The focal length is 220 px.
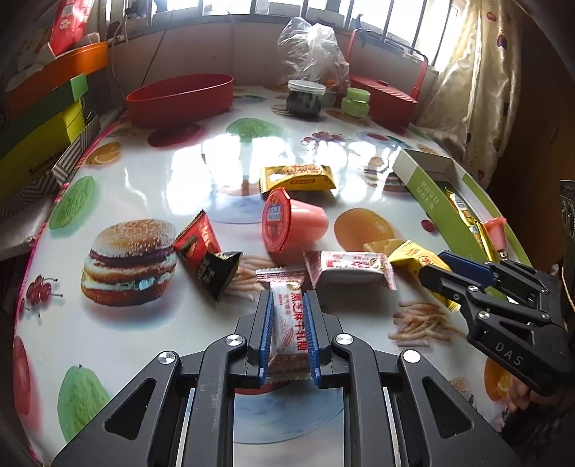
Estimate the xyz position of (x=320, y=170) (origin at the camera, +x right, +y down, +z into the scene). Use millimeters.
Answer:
(35, -71, 211)

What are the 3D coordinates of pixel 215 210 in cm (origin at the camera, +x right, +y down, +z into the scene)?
(-6.3, -2.8, 18.9)

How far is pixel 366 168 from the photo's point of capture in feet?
0.88

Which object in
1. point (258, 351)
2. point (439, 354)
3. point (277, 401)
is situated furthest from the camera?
point (439, 354)

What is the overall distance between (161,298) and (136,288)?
24 millimetres

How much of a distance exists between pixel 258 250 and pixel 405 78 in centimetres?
83.1

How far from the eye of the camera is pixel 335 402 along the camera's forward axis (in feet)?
0.36

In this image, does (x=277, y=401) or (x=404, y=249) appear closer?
(x=277, y=401)

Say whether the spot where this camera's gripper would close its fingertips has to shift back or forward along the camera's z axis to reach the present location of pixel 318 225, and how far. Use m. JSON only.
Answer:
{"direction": "forward", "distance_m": 0.033}

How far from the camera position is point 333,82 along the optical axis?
0.40 m

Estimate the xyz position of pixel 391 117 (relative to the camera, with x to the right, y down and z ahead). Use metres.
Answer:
(0.257, -0.301, 0.432)

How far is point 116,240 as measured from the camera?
154 millimetres

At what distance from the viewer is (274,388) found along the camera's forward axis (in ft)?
0.37

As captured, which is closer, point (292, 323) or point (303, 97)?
point (292, 323)

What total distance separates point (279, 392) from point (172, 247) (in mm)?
132

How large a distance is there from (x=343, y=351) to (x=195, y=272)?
0.12 meters

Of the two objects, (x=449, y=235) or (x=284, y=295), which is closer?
(x=284, y=295)

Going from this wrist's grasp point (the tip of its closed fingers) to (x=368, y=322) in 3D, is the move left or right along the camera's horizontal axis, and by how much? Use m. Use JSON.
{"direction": "right", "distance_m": 0.060}

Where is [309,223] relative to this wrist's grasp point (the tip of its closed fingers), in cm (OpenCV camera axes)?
(1.7, -4.8, 2.8)

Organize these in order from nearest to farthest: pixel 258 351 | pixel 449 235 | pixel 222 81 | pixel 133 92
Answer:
pixel 258 351 → pixel 449 235 → pixel 133 92 → pixel 222 81

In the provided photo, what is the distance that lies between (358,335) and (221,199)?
16.4 cm

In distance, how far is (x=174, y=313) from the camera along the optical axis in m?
0.13

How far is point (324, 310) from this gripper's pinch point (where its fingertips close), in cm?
3.5

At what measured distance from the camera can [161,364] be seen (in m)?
0.06

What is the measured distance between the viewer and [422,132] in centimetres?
46.0

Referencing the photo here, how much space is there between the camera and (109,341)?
0.348 feet

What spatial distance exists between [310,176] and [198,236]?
0.12 m
